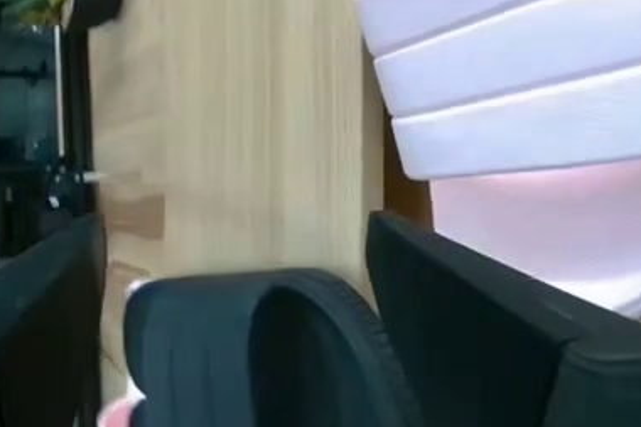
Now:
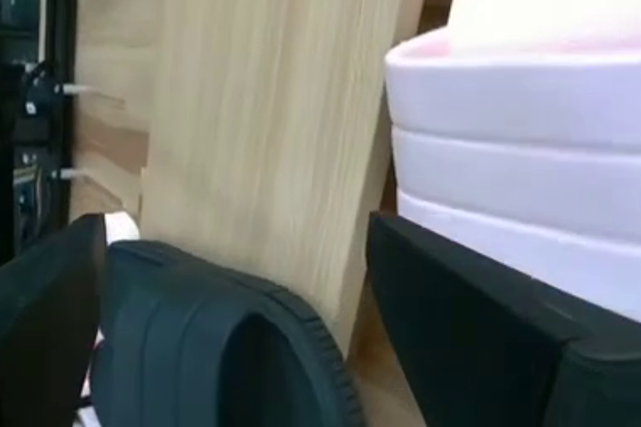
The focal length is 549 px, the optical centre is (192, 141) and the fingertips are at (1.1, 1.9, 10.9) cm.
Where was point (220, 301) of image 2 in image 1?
[243, 287]
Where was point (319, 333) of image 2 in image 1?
[346, 293]
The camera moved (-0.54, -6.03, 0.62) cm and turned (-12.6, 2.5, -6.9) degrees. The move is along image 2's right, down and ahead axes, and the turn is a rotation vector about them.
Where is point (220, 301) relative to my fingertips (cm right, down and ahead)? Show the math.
In image 1: (243, 287)
Lens distortion: small
With the camera's turn undone = (243, 287) rotated by (12.6, -2.5, 6.9) degrees = (207, 166)
Shift in y = 166 - 301 = -135 px
Pixels from centre = 166 - 141 = 25 px
Depth = (focal length × move down - pixels from centre × move ahead) / shift = (549 × (-6.03) - 25 × 0.62) / (-135) = (-3310.47 - 15.5) / (-135) = -3325.97 / (-135) = 24.6 cm
Right of the camera = (x - centre x) × depth / focal length = (220 - 192) × 24.6 / 549 = 1.3 cm
Down from the camera = (y - centre y) × depth / focal length = (301 - 141) × 24.6 / 549 = 7.2 cm
Offset = (right, down, depth) - fingertips = (1.3, 7.2, 24.6) - (1.1, 1.9, 10.9) = (0.2, 5.3, 13.7) cm
Between the fingers? no
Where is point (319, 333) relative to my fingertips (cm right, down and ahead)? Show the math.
In image 1: (346, 293)
Lens distortion: small
With the camera's turn undone = (346, 293) rotated by (12.6, -2.5, 6.9) degrees = (304, 183)
Shift in y = 183 - 333 = -150 px
Pixels from centre = 183 - 141 = 42 px
Depth = (focal length × move down - pixels from centre × move ahead) / shift = (549 × (-6.03) - 42 × 0.62) / (-150) = (-3310.47 - 26.04) / (-150) = -3336.51 / (-150) = 22.2 cm
Right of the camera = (x - centre x) × depth / focal length = (319 - 192) × 22.2 / 549 = 5.1 cm
Down from the camera = (y - centre y) × depth / focal length = (333 - 141) × 22.2 / 549 = 7.8 cm
Offset = (right, down, depth) - fingertips = (5.1, 7.8, 22.2) - (1.1, 1.9, 10.9) = (4.0, 5.9, 11.3) cm
Between the fingers? no
